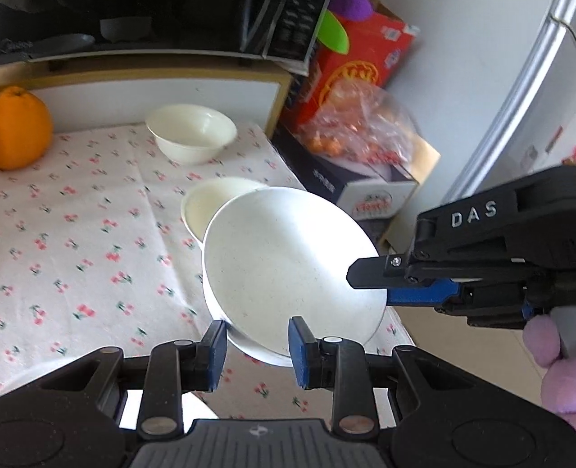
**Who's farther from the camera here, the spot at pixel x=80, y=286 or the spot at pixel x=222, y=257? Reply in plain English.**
It would be the spot at pixel x=80, y=286.

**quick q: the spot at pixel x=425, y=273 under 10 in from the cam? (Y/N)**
Y

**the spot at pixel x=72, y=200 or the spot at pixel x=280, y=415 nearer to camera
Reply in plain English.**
The spot at pixel x=280, y=415 is the nearer one.

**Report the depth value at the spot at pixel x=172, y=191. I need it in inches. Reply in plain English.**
Maybe 14.3 in.

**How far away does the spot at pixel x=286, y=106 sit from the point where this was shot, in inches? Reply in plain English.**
Roughly 30.5 in from the viewpoint.

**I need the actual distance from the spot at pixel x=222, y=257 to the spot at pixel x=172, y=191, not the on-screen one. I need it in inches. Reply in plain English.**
Roughly 8.4 in in a straight line.

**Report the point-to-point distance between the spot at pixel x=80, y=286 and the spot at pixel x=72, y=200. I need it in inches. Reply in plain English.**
Approximately 4.5 in.

